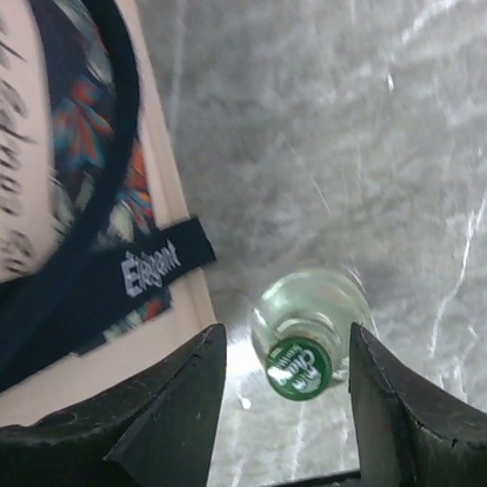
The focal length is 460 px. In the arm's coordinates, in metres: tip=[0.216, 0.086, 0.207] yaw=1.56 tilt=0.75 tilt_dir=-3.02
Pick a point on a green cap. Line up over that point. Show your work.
Green cap: at (299, 365)
Spot straight below the gripper: (312, 295)
Error right in the image ≈ 0.000 m
Error up in the image ≈ -0.020 m
Image right, in the arm's axes = (cos(yaw), sin(yaw)) = (cos(1.56), sin(1.56)) = (0.011, 1.000)
Image up, in the arm's axes = (-sin(yaw), cos(yaw)) = (-1.000, 0.011)
Move = error right × image right + error up × image up = 0.000 × (0.011, 1.000) + (-0.020) × (-1.000, 0.011) = (0.020, 0.000) m
Goal = tip + move = (0.216, 0.086) + (0.020, 0.000) = (0.236, 0.086) m
Length of the move = √(0.020² + 0.000²) = 0.02000 m
Already lined up (within 0.02 m)? 0.02000 ≥ 0.02, so no
